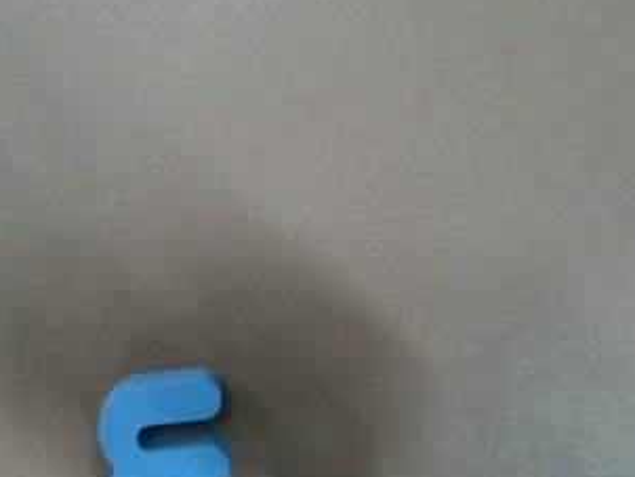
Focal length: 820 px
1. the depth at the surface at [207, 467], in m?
Close to 0.154 m.
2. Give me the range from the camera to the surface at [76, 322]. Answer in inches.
Its depth is about 6.1 in.
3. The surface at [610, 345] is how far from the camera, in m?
Looks like 0.166 m.
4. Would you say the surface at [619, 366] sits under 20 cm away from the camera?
yes
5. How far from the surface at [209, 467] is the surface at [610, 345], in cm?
About 8.3 cm, straight-line.
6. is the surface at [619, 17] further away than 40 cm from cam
no
